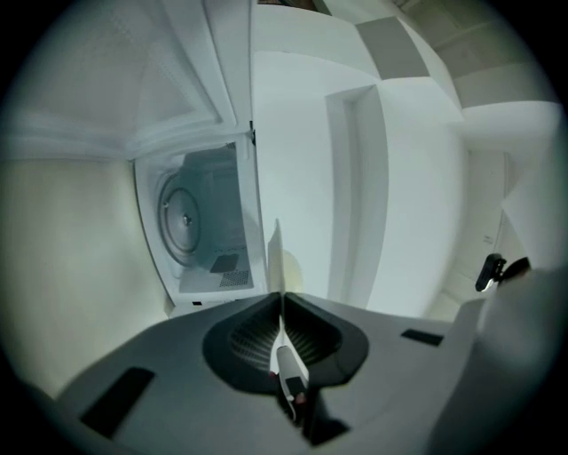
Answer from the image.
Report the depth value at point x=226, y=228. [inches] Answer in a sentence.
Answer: The depth of point x=226, y=228 is 17.6 inches.
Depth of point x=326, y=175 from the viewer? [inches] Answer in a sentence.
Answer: Seen from the camera, point x=326, y=175 lies at a depth of 20.5 inches.
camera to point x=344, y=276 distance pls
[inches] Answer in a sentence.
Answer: Along the camera's viewing axis, point x=344, y=276 is 26.6 inches out.
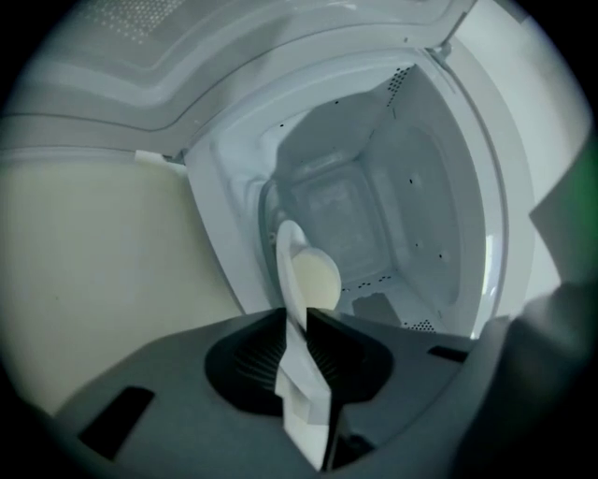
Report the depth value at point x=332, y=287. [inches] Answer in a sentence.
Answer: The depth of point x=332, y=287 is 5.3 inches.
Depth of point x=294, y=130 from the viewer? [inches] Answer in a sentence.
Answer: Seen from the camera, point x=294, y=130 lies at a depth of 5.5 inches.
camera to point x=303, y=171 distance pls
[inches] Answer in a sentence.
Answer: Along the camera's viewing axis, point x=303, y=171 is 10.8 inches out.
